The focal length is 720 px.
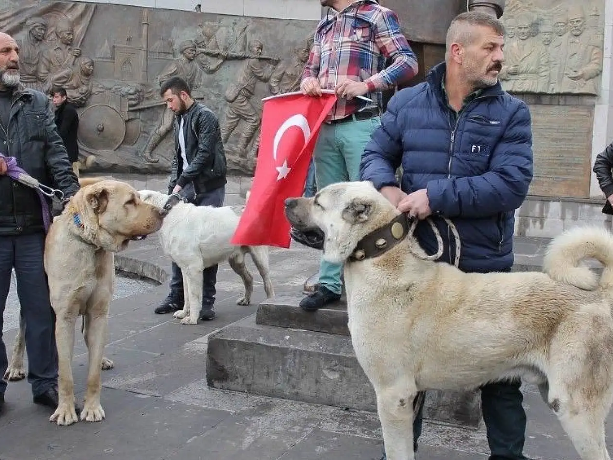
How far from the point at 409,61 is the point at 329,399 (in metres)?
2.27

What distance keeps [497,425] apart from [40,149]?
3.30 metres

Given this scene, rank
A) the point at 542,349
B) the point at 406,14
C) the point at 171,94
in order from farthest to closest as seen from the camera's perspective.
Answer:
the point at 171,94, the point at 406,14, the point at 542,349

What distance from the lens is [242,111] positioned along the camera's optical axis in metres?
15.9

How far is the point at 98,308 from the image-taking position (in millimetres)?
4658

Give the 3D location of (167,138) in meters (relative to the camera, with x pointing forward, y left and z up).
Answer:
(15.82, 3.05, 1.99)

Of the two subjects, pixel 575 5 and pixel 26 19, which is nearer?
pixel 575 5

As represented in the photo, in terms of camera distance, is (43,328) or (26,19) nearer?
(43,328)

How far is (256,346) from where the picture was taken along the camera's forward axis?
16.1 ft

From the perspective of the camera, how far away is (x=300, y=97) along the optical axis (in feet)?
15.7

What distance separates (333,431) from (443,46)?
128 inches

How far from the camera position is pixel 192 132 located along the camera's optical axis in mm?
7571

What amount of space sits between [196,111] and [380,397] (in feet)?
16.5

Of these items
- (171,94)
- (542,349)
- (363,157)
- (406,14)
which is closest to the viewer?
(542,349)

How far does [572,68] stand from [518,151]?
32.1 feet

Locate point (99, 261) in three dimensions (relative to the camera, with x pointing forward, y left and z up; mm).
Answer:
(4591, 1313, -198)

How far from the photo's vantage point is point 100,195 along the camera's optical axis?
14.4ft

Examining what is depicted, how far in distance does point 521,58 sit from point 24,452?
34.9 ft

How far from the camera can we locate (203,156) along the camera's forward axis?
741cm

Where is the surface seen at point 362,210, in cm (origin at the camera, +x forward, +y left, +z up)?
(316, -25, 9)

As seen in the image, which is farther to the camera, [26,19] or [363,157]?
[26,19]

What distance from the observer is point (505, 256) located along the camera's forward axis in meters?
3.50

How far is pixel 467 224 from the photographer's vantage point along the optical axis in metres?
3.39
